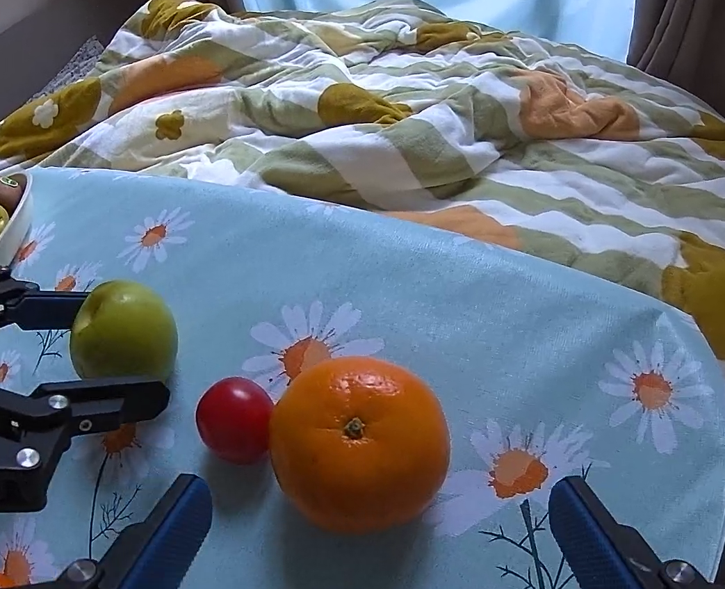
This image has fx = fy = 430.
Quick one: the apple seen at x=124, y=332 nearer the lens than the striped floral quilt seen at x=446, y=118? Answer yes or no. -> yes
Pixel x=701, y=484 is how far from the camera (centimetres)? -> 11.1 cm
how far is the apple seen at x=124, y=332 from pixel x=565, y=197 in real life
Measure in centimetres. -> 51.9 cm
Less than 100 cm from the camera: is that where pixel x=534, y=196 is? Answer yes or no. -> yes
